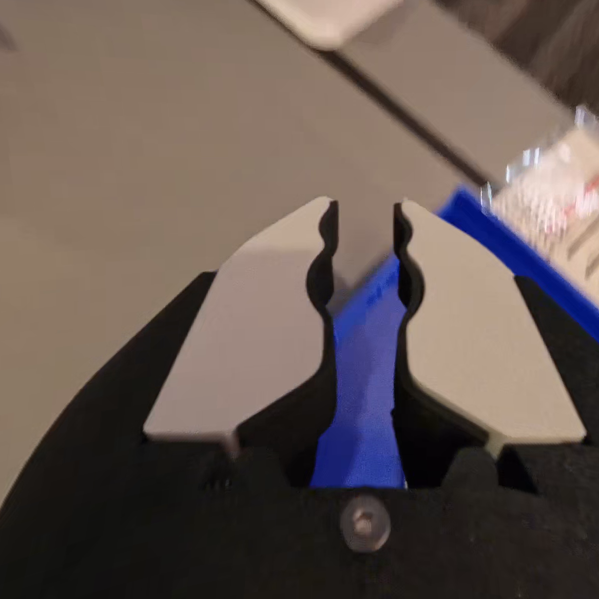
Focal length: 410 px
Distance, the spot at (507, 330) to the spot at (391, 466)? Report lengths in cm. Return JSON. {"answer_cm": 28.7}
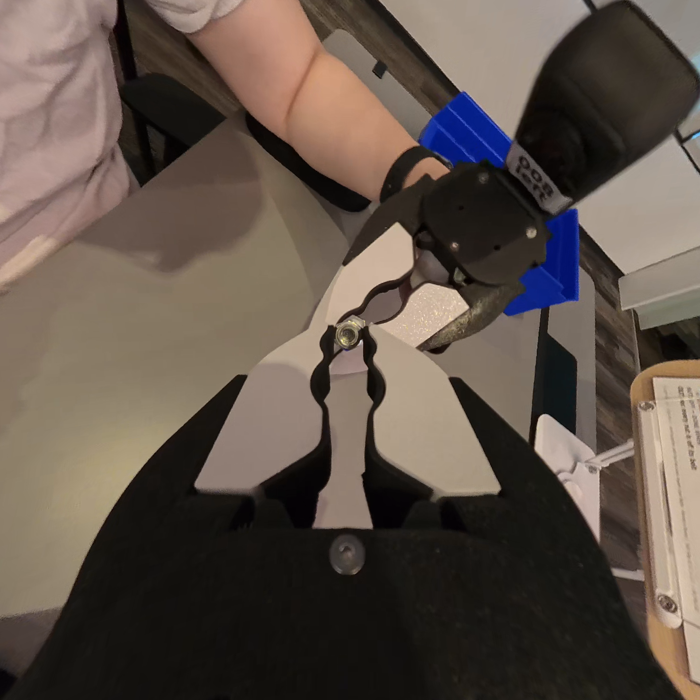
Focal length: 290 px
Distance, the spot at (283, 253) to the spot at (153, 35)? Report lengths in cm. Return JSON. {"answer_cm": 158.2}
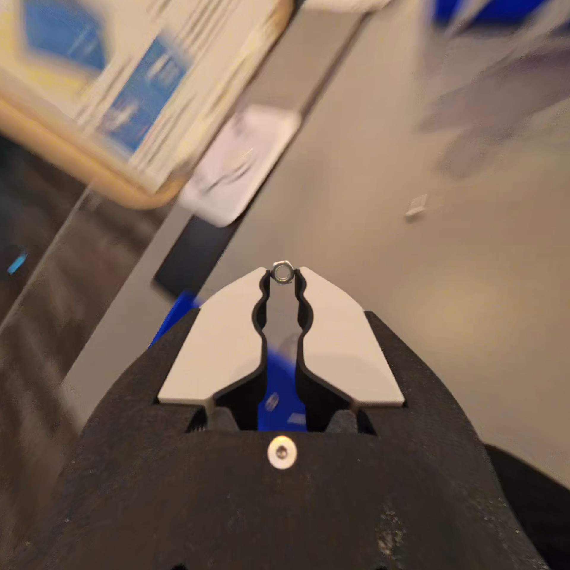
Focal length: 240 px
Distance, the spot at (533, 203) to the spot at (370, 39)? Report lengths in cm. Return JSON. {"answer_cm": 38.9}
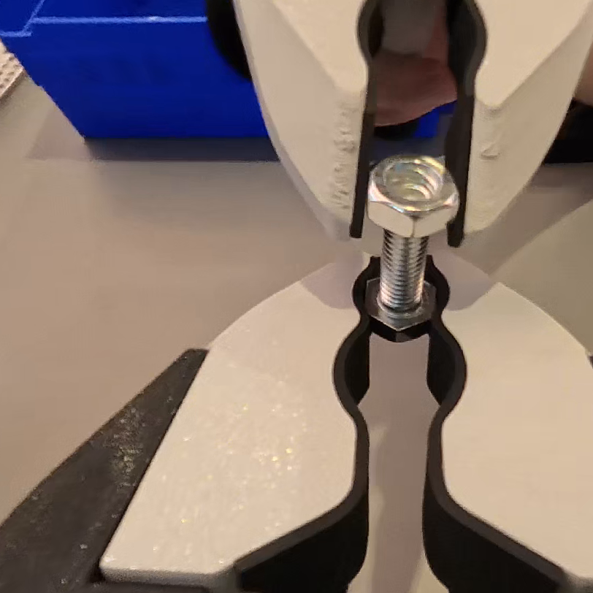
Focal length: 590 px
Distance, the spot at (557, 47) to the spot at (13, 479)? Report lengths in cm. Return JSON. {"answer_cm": 33.4}
